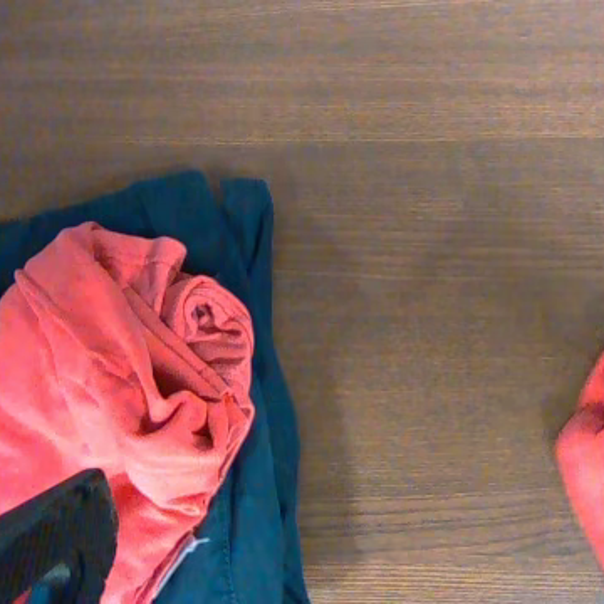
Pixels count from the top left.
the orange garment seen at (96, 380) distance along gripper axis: 141 mm
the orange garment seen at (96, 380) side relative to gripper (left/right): left
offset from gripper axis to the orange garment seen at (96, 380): 133 mm left / 72 mm down
